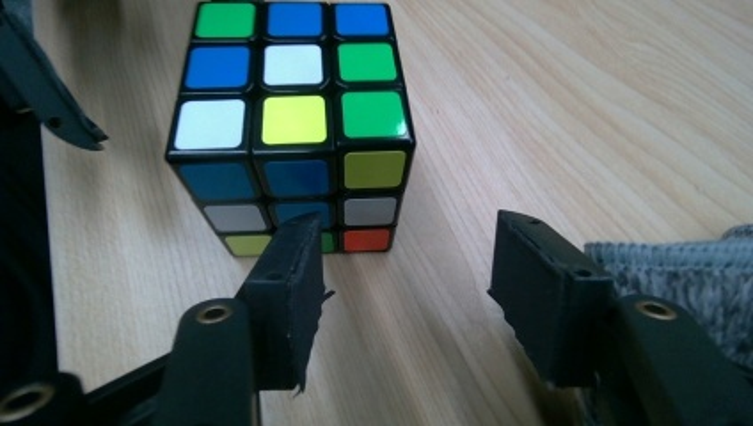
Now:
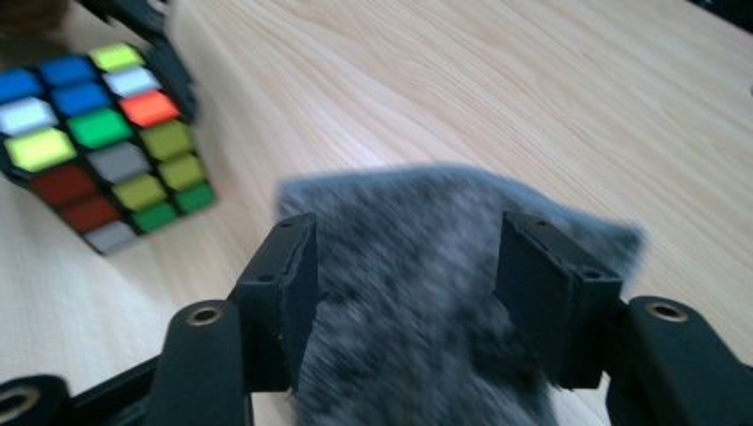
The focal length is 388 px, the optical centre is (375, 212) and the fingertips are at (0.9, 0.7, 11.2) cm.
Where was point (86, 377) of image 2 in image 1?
out of view
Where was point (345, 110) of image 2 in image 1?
[566, 108]
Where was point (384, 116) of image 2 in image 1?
[618, 119]
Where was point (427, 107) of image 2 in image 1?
[674, 111]
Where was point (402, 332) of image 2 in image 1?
out of view
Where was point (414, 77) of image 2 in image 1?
[650, 66]
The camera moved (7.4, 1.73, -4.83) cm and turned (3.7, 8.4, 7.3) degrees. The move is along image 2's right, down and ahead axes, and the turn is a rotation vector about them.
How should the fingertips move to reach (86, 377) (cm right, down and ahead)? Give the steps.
Same point in image 1: out of view, so can't triangulate
Depth by eye ≈ 14.5 cm
Right of the camera ≈ -11.0 cm
Down from the camera ≈ 6.2 cm
From the fingertips = (right, down, depth) - fingertips = (-11.0, 6.2, 14.5) - (0.9, 0.7, 11.2) = (-11.9, 5.5, 3.3) cm
Would closing now pinch that exact spot? no
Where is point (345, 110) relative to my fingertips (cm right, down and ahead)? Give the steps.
Same point in image 1: (566, 108)
Lens distortion: small
With the camera's turn undone = (566, 108) rotated by (-3.7, -8.4, -7.3) degrees = (486, 121)
Shift in x = 486 - 345 = 141 px
Pixels from centre = 486 - 375 = 111 px
Depth = (focal length * move right - pixels from centre * move ahead) / shift = (388 * 7.4 - 111 * (-4.83)) / 141 = (2871.2 - (-536.13)) / 141 = 3407.33 / 141 = 24.2 cm
Right of the camera = (x - centre x) * depth / focal length = (345 - 375) * 24.2 / 388 = -1.9 cm
Down from the camera = (y - centre y) * depth / focal length = (110 - 212) * 24.2 / 388 = -6.4 cm
From the fingertips = (right, down, depth) - fingertips = (-1.9, -6.4, 24.2) - (0.9, 0.7, 11.2) = (-2.8, -7.1, 13.0) cm
Would closing now pinch that exact spot? no
